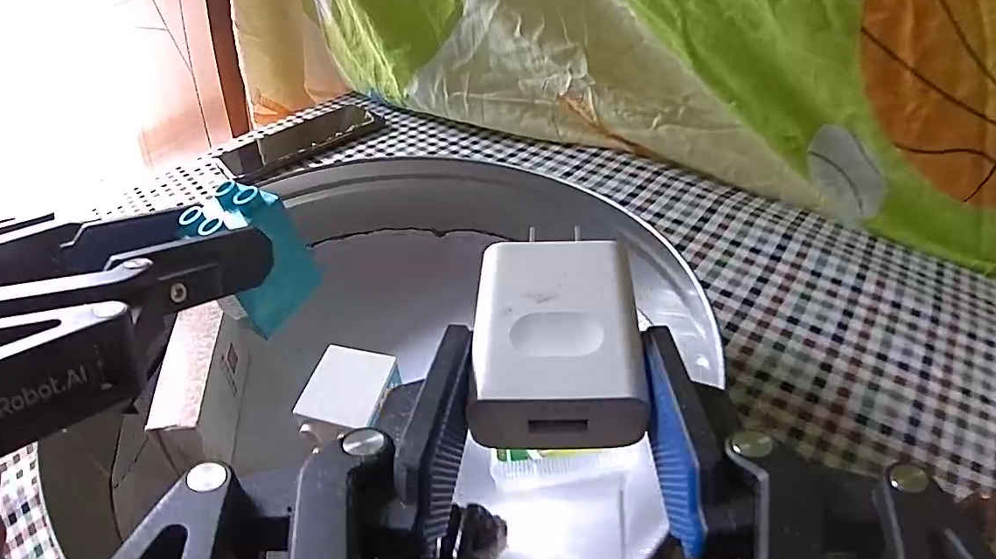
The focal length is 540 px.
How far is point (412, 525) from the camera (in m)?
0.063
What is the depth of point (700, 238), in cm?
33.5
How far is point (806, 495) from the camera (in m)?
0.061
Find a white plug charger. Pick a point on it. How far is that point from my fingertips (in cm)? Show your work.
Where the fingertips would meet: at (558, 350), depth ≈ 12.9 cm
White plug charger: at (559, 359), depth ≈ 10.5 cm
Forward = object depth - fingertip depth = 10.5 - 12.9 = -2.4 cm
Right of the fingertips ≈ 0.0 cm
Down from the fingertips ≈ -0.5 cm
Total distance = √(forward² + right² + down²) = √((-2.4)² + 0.0² + (-0.5)²) = 2.5 cm
